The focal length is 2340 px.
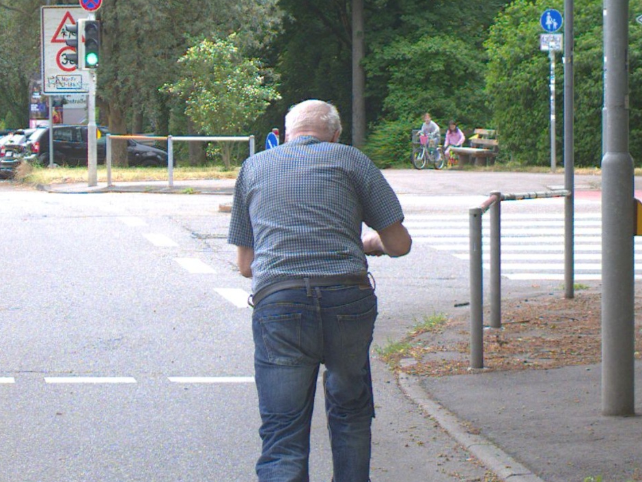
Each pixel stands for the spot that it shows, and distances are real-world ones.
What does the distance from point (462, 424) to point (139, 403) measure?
1861 millimetres

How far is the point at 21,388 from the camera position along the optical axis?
13.4 metres

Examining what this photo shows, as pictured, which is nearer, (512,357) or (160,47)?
(512,357)

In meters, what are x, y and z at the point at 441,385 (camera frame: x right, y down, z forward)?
(0.69, 0.83, 13.55)

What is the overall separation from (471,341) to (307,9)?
45.5 metres

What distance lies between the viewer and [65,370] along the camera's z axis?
14.2 meters

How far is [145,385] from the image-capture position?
533 inches

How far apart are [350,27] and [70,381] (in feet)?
165

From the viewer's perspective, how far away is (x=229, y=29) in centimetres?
5085

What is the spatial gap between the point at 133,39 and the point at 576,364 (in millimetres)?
38812

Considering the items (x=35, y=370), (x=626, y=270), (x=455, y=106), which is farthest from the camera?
(x=455, y=106)

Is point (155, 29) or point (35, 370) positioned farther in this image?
point (155, 29)

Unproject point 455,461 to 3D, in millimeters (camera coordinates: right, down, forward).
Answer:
(611, 997, 10740)

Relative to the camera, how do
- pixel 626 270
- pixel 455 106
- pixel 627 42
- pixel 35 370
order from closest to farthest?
pixel 35 370 < pixel 626 270 < pixel 627 42 < pixel 455 106

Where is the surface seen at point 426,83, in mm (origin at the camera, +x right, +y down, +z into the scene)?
(2717, -4010, 60381)

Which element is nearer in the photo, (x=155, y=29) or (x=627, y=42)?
(x=627, y=42)

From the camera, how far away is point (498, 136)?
5849cm

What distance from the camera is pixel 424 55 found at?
60483 mm

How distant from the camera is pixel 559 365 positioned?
14.4 meters

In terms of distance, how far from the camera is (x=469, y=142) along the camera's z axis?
55588 mm

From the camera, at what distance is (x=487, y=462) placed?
10767 mm

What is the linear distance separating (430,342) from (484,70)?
4385cm

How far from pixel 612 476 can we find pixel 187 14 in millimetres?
40566
